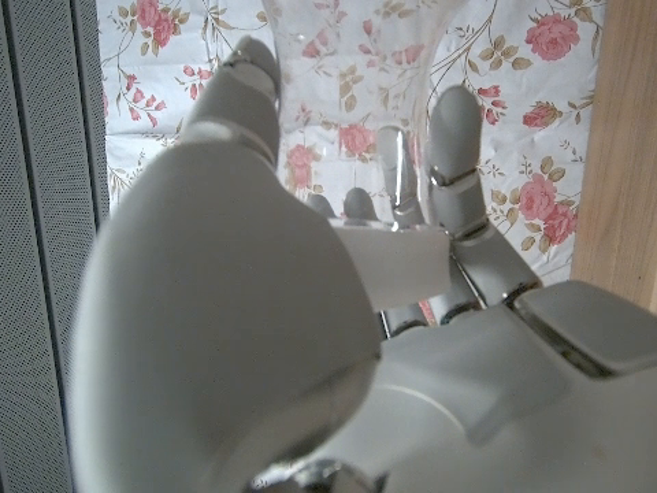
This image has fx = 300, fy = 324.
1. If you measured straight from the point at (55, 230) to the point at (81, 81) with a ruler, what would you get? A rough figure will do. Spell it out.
five hundred twenty-one millimetres
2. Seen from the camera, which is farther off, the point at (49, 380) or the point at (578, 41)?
the point at (49, 380)
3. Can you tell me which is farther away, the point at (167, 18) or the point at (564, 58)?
the point at (167, 18)
